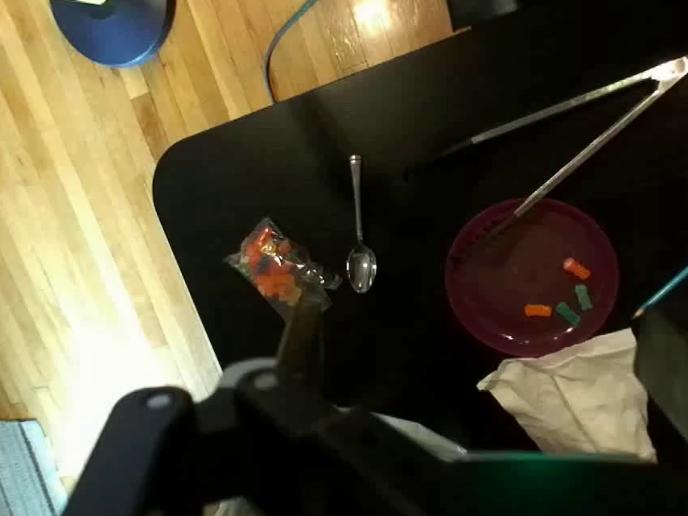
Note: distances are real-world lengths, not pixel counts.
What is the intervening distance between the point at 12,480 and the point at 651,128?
88.74 inches

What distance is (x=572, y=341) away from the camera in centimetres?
66.0

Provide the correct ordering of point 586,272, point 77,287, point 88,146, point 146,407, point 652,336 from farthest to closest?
point 77,287
point 88,146
point 586,272
point 652,336
point 146,407

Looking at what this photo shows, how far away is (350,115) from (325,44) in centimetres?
77.1

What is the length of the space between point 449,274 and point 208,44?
41.39 inches

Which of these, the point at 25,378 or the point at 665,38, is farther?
the point at 25,378

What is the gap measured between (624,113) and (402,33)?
81.5 cm

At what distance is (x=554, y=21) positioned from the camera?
23.22 inches

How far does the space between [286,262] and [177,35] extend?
3.212 ft

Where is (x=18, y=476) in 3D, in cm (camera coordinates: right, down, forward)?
(-110.6, 74.5, 204.8)

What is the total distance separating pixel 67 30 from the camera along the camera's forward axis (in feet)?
4.908

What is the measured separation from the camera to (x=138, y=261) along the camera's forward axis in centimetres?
170.1

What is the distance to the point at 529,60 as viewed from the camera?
60.6 centimetres

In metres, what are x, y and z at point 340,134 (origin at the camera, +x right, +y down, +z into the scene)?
(-0.003, -0.143, 0.684)

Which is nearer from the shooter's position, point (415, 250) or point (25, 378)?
point (415, 250)

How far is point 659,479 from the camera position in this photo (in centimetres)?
8.9

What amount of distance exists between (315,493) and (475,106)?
59.3 centimetres

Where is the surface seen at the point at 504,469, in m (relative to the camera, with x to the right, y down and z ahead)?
(0.025, 0.034, 0.092)

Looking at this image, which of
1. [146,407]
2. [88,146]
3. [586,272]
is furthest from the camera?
[88,146]

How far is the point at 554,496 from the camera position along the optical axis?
0.086m

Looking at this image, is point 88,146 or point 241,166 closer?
point 241,166

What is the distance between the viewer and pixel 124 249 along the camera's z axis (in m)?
1.703

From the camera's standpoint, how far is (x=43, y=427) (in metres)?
1.982
